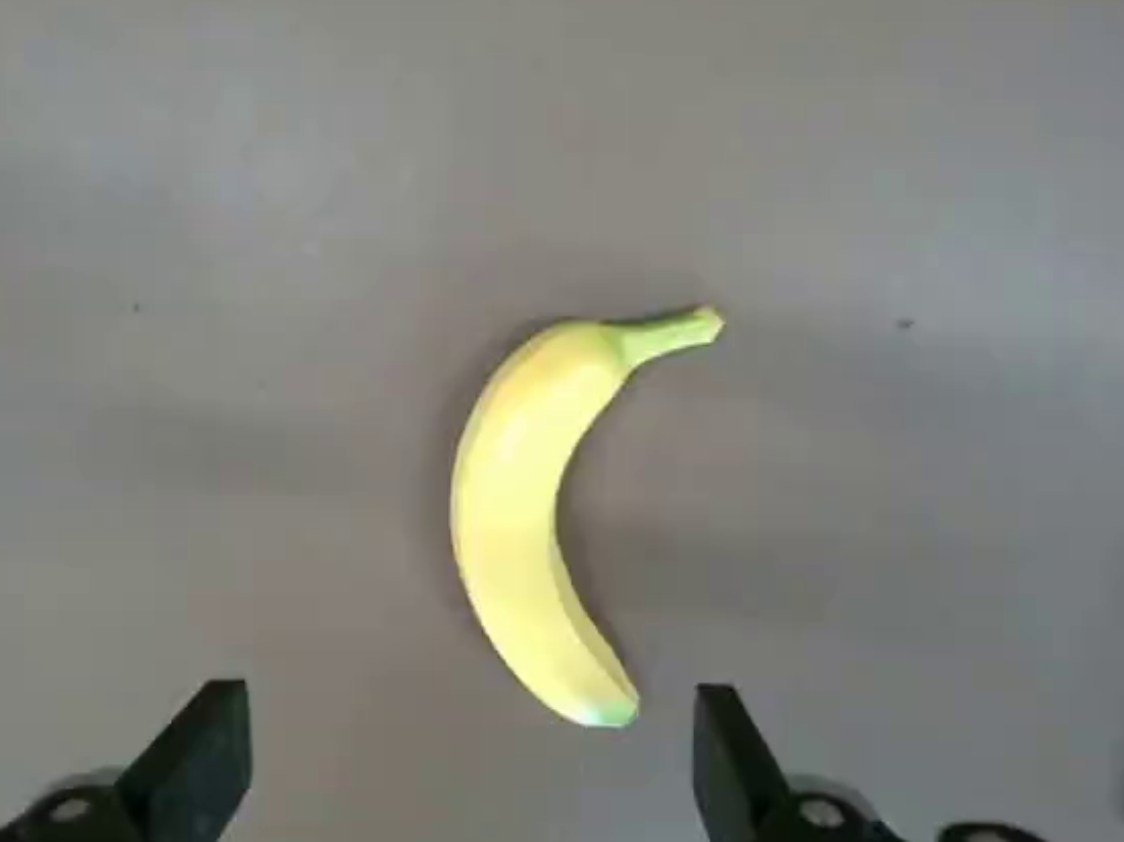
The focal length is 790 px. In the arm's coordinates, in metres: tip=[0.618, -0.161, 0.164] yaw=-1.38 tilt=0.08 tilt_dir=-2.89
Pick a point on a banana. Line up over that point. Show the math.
Banana: at (547, 510)
Where the gripper would land: (499, 502)
Gap right in the picture ≈ 0.017 m
Gap up in the picture ≈ -0.004 m
Picture right, in the arm's axes = (cos(yaw), sin(yaw)) = (cos(-1.38), sin(-1.38)) = (0.190, -0.982)
Picture up, in the arm's axes = (-sin(yaw), cos(yaw)) = (0.982, 0.190)
Move = gap right × picture right + gap up × picture up = 0.017 × (0.190, -0.982) + (-0.004) × (0.982, 0.190) = (-0.001, -0.017) m
Target = tip + move = (0.618, -0.161) + (-0.001, -0.017) = (0.617, -0.178) m
Length of the move = √((-0.001)² + (-0.017)²) = 0.017 m
Lined up before moving (within 0.02 m)? 0.017 < 0.02, so yes
